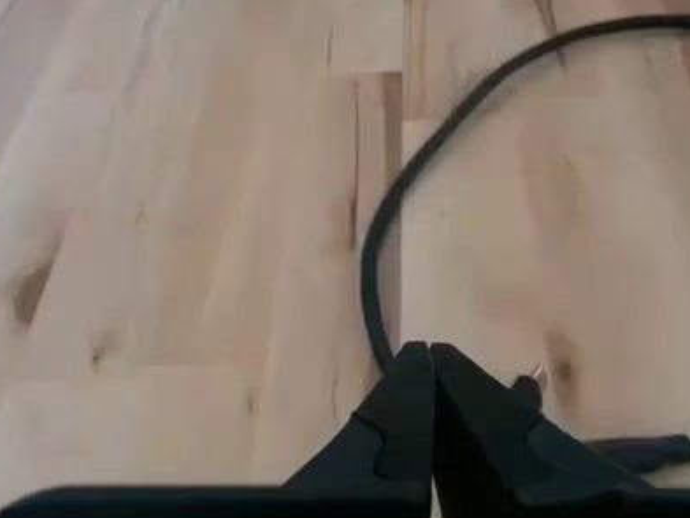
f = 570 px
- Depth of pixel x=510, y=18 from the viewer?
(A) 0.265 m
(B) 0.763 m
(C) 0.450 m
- A
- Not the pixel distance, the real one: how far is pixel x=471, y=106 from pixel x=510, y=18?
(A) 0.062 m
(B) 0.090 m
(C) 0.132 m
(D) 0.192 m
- A
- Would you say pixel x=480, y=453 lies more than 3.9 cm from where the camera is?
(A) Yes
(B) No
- A
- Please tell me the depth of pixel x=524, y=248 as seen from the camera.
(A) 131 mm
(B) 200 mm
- B
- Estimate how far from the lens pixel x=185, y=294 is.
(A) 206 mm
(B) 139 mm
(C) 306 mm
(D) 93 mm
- A
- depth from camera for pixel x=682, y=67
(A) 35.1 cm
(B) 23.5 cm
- B
